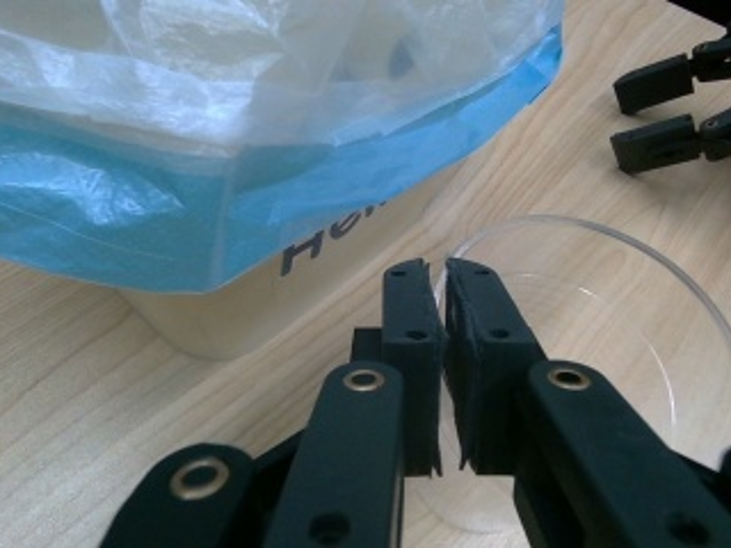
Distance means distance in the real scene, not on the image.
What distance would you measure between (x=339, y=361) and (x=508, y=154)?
0.16 metres

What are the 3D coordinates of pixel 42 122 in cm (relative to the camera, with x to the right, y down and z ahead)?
(-4.8, -2.3, 7.5)

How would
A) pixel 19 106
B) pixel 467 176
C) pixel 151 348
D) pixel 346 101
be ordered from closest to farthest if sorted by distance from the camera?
1. pixel 19 106
2. pixel 346 101
3. pixel 151 348
4. pixel 467 176

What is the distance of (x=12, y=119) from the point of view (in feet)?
0.25

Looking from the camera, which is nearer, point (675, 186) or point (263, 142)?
point (263, 142)

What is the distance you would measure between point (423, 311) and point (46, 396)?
0.16 meters

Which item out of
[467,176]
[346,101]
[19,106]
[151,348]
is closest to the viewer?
[19,106]

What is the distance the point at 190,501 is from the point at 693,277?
255 millimetres

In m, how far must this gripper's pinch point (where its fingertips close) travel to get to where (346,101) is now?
0.05

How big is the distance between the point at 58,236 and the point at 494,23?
4.66 inches

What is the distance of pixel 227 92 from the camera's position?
0.08m

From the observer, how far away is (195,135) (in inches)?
2.91

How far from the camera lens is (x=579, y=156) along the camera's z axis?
0.28 m

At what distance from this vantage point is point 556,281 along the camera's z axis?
0.748ft

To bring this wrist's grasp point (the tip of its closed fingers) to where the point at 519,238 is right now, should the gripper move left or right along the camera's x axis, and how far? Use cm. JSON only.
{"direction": "right", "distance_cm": 6.1}

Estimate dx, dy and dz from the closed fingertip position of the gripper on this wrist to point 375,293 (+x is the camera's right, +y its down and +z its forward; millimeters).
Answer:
(-10, 1, 103)

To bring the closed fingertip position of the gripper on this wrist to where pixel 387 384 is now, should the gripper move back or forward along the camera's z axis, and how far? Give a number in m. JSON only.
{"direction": "back", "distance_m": 0.042}

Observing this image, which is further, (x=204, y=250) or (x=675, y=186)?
(x=675, y=186)

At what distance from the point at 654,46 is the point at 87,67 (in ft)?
1.32

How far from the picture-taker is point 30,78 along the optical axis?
0.07 meters

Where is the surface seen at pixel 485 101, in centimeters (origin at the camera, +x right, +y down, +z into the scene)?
(3.7, -5.3, 14.9)

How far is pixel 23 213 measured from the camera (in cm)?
7.8

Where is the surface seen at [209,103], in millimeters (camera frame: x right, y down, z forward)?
(-23, -25, 75)

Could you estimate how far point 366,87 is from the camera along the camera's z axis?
12.2 centimetres

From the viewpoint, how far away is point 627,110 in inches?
11.87

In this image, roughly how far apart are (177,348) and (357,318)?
7.1 centimetres

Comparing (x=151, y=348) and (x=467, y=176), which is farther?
(x=467, y=176)
